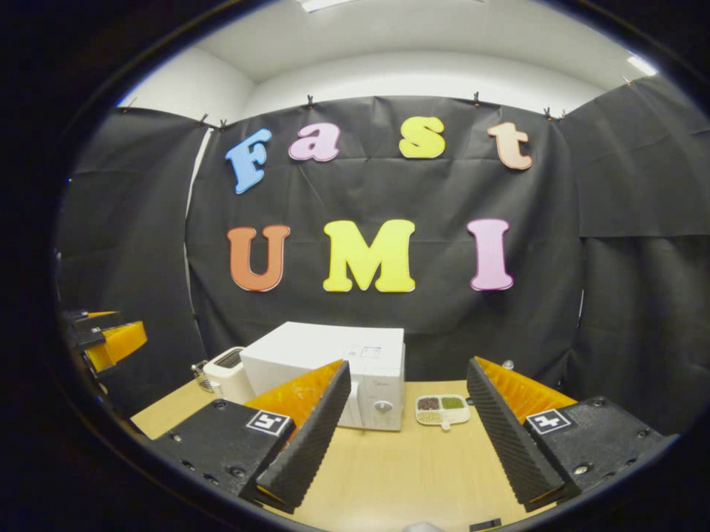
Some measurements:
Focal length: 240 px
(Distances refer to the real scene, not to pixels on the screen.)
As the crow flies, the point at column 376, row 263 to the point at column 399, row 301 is 7.5 inches.
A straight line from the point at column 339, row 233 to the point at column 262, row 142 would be 27.1 inches long.
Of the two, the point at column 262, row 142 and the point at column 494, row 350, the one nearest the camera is the point at column 494, row 350.
